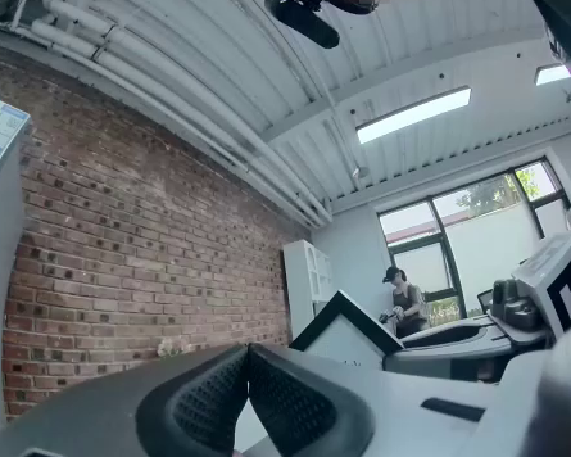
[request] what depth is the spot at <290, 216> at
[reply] 294.0 centimetres
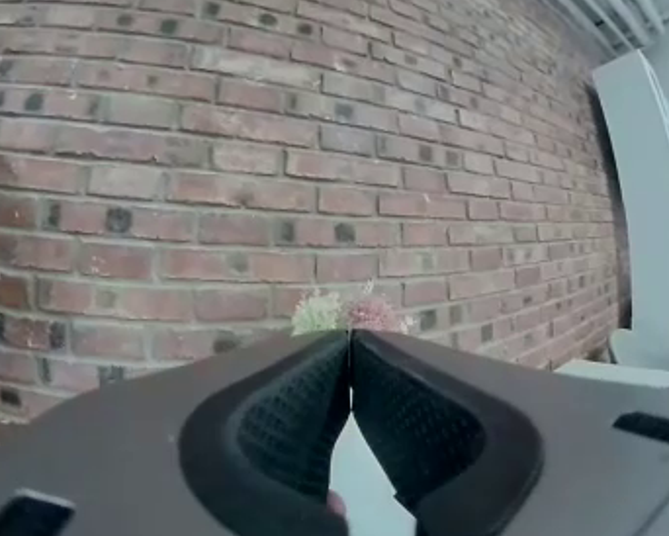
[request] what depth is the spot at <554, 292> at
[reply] 81.7 centimetres
